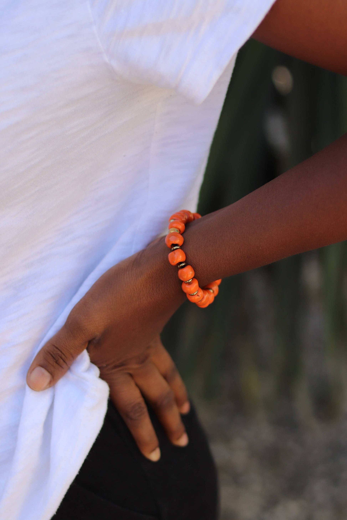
(1) Report the depth value at the orange beaded bracelet.
Solution: 18.2 inches.
(2) The orange beaded bracelet — real length?
Solution: 2.8 inches.
